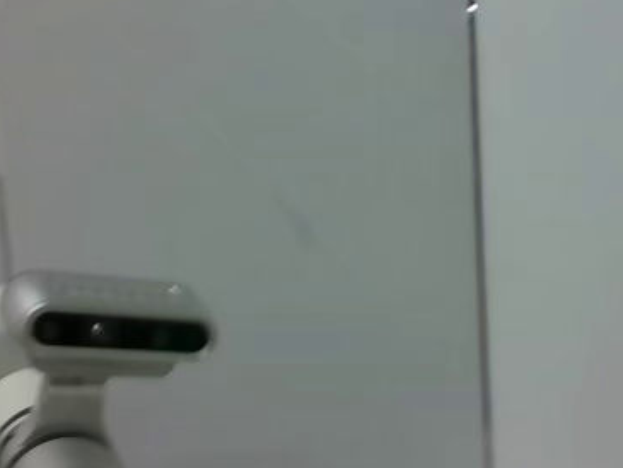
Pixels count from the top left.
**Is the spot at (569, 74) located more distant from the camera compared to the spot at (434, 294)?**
No.

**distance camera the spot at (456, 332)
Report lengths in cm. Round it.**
90

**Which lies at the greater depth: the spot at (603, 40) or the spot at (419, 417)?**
spot at (419, 417)

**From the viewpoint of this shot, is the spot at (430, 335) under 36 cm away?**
No.

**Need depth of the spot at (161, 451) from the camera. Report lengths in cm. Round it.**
84

